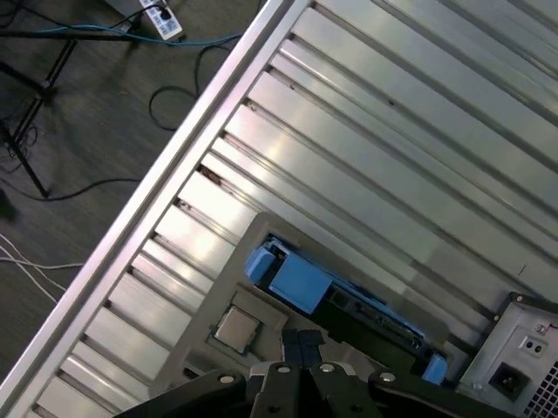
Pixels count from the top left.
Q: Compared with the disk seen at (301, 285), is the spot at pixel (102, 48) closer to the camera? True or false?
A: False
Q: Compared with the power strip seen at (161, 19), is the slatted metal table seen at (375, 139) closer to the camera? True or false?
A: True
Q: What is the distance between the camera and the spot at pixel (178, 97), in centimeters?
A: 119.4
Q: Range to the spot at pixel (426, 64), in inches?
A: 13.6
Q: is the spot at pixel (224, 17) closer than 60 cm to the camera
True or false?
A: False
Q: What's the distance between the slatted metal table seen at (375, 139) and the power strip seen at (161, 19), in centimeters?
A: 113.3
